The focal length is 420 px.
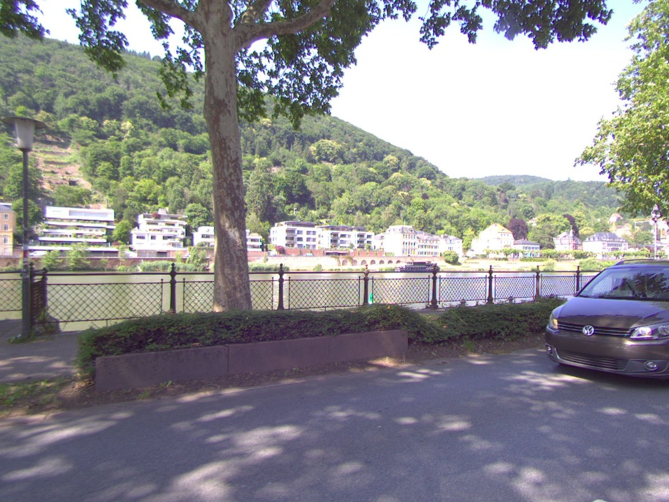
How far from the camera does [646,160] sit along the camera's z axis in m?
22.9

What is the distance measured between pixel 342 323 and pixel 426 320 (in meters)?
1.69

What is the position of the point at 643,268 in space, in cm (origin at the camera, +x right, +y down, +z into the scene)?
(503, 28, 688)

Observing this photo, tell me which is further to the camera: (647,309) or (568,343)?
(568,343)

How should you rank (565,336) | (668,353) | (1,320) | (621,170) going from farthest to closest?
(621,170)
(1,320)
(565,336)
(668,353)

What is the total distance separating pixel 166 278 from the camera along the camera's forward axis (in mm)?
8980

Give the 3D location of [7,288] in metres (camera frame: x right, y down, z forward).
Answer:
(-7.51, 0.83, 9.68)

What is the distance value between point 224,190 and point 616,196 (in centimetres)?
3182

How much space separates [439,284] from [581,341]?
23.1ft

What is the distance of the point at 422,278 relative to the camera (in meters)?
12.5

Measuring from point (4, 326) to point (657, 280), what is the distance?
1211 cm

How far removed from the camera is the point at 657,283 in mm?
7804

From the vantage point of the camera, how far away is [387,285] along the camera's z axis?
1198 cm

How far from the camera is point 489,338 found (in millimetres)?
7958

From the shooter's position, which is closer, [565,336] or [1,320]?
[565,336]

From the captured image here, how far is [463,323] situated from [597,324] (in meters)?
2.27

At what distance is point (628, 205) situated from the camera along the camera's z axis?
30.0 m

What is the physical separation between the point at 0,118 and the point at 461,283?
39.7 ft

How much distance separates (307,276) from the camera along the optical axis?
10678 millimetres

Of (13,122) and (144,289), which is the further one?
(144,289)

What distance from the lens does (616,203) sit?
3092 cm

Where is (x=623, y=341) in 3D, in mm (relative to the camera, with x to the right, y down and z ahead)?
(3792, 1138, 5527)

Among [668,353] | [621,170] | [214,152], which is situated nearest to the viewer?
[668,353]
